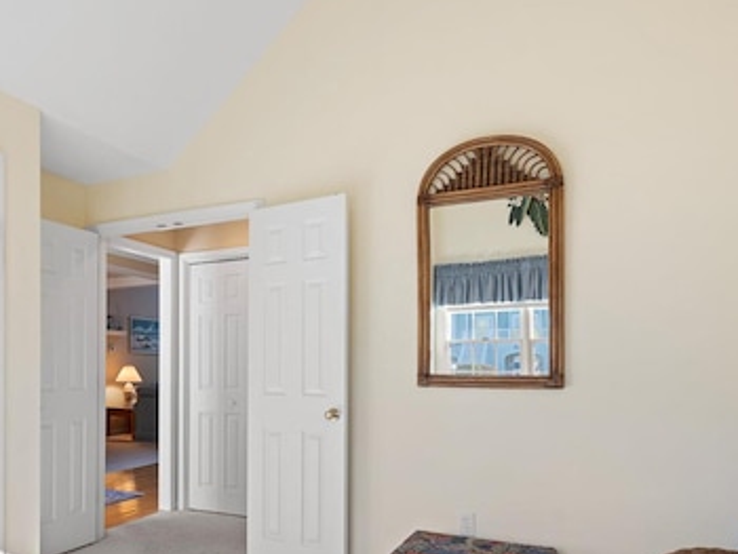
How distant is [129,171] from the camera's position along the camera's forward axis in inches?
160

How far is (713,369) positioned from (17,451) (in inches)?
122

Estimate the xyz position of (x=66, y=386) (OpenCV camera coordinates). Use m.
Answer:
(-1.97, 0.71, 3.86)

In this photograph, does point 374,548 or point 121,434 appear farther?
point 121,434

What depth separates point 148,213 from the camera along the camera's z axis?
406cm

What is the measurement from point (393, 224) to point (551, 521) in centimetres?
163

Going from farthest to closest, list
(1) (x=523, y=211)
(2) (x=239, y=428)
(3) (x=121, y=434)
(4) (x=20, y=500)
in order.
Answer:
(3) (x=121, y=434)
(2) (x=239, y=428)
(1) (x=523, y=211)
(4) (x=20, y=500)

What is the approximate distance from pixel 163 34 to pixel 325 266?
1.44 m

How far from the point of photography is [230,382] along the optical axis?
16.3 feet

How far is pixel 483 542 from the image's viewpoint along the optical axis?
2940 mm

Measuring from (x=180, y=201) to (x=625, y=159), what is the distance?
243 centimetres

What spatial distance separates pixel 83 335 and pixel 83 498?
3.56 feet

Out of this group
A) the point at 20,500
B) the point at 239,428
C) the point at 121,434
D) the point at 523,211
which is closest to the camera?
the point at 20,500

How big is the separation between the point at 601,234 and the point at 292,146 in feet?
5.50

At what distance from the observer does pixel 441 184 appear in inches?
133

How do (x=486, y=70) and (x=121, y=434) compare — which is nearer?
(x=486, y=70)

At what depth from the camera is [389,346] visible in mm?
3407

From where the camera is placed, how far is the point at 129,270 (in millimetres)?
7046

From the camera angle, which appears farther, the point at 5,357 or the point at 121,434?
the point at 121,434

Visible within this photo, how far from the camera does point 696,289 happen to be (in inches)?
118

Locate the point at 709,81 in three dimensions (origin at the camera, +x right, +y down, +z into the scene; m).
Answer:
(1.38, -0.79, 3.09)

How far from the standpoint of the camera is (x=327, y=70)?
3698 millimetres

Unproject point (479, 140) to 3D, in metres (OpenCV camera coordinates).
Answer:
(0.50, -0.64, 3.33)
